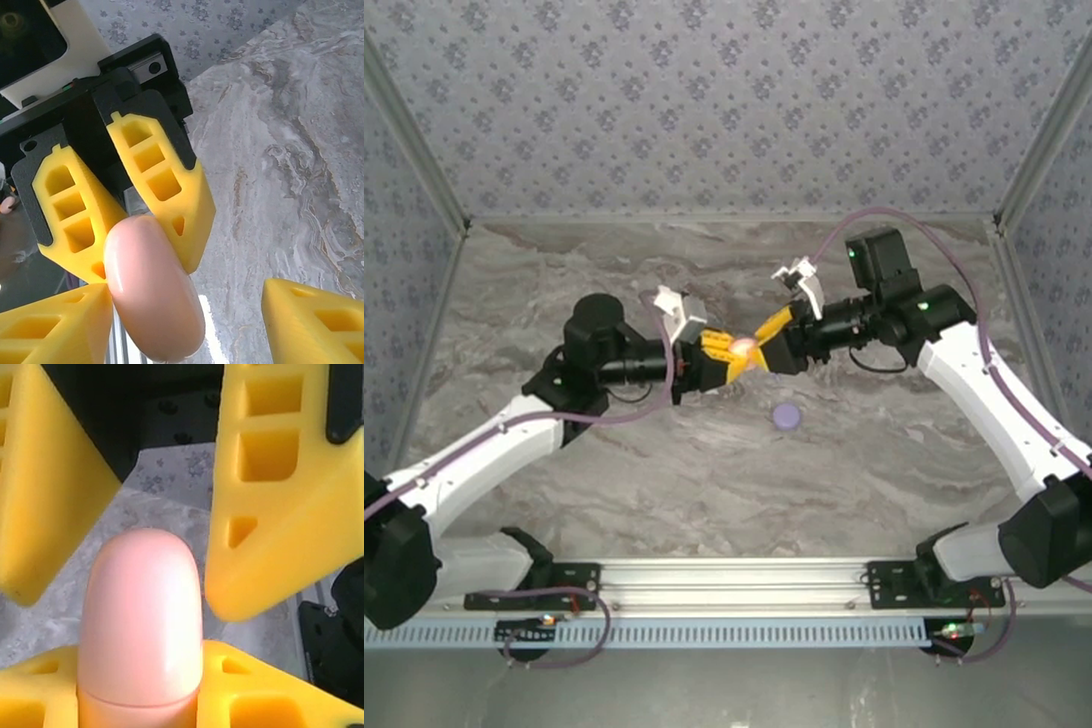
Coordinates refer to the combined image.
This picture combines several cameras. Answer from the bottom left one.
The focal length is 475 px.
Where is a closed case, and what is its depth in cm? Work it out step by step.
Position in the image: (141, 617)
Opposite edges: (79, 656), (203, 656)
Size in pixels = 203 - 79 = 124 px
Actual size ≈ 1.9 cm
Distance = focal length × actual size / size in pixels = 475 × 1.9 / 124 = 7.3 cm
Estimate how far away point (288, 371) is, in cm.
8.8
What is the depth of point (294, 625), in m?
0.535
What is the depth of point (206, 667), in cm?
7.7
